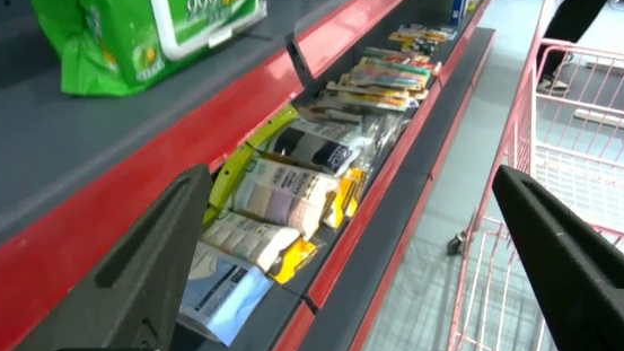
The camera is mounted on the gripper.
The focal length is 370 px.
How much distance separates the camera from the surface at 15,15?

43.4 centimetres or so.

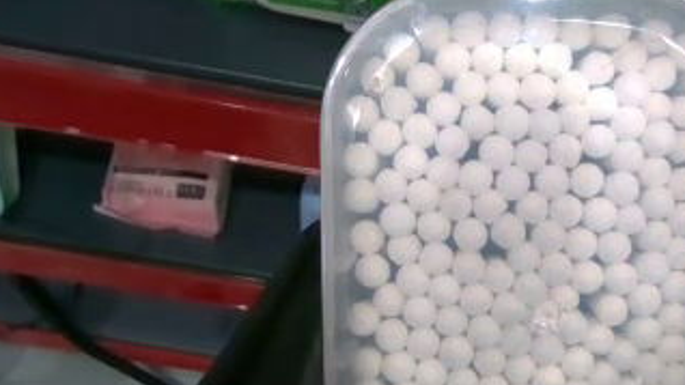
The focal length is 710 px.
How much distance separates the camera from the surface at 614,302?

9.7 centimetres or so.

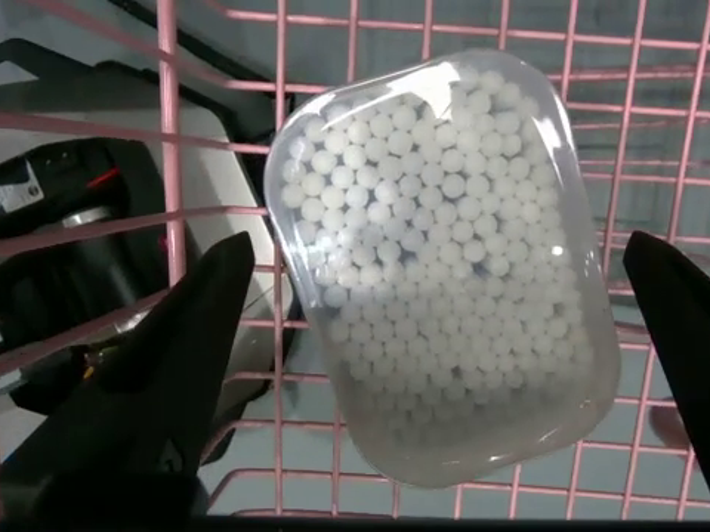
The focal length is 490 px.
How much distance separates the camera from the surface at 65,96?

60.0 centimetres or so.

